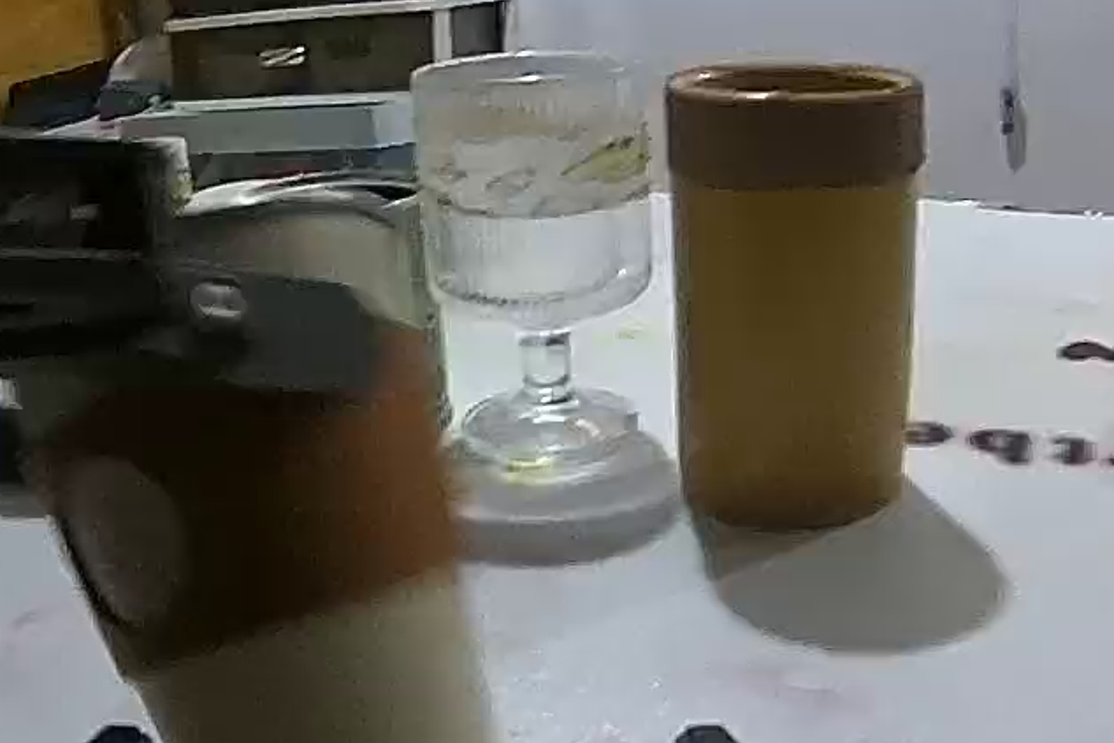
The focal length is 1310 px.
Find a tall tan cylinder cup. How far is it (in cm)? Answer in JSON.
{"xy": [791, 162], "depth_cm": 32.1}
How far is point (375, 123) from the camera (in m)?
1.226
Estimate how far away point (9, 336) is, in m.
0.152
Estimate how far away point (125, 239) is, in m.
0.148
